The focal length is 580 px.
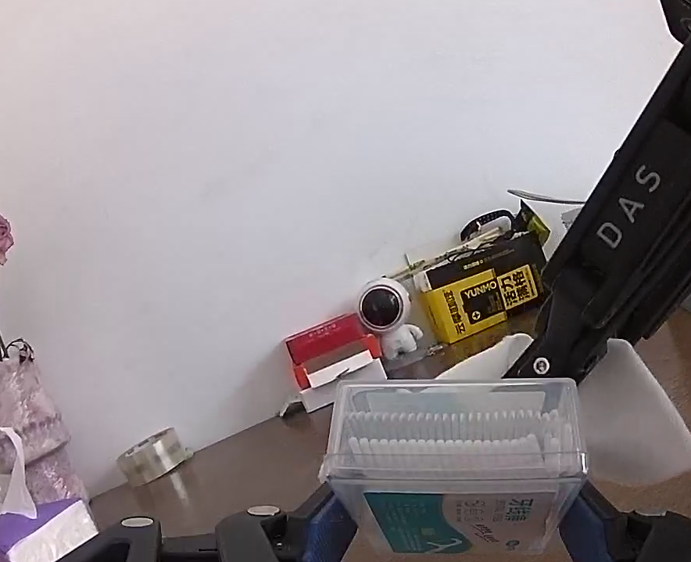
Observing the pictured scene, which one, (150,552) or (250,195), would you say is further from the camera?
(250,195)

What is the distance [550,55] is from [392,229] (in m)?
0.442

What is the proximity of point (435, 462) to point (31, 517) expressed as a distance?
43.2 centimetres

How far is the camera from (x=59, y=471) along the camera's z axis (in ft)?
2.343

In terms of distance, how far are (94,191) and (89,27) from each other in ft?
0.940

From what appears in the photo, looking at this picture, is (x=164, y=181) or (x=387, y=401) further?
(x=164, y=181)

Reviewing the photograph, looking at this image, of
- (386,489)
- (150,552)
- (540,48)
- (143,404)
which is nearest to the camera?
(150,552)

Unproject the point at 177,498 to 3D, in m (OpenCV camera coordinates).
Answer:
(-0.190, 0.228, 0.586)

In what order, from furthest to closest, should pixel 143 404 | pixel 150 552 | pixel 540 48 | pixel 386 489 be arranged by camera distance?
1. pixel 540 48
2. pixel 143 404
3. pixel 386 489
4. pixel 150 552

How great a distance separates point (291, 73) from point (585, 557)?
884mm

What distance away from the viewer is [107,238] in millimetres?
827

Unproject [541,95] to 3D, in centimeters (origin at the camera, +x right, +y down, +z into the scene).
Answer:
(32.7, -33.0, 94.0)

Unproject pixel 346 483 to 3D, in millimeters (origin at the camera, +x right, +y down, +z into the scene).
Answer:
(-1, 41, 116)

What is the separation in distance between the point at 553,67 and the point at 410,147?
1.033ft

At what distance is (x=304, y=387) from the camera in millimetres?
751

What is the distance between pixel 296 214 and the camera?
87.0 centimetres

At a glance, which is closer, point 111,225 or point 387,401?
point 387,401

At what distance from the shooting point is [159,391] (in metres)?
0.820

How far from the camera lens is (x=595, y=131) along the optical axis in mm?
948

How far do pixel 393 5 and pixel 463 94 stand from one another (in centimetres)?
19.9

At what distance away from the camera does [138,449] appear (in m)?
0.734

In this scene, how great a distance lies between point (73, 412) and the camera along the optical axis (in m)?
0.796

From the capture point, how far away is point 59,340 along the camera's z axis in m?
0.804
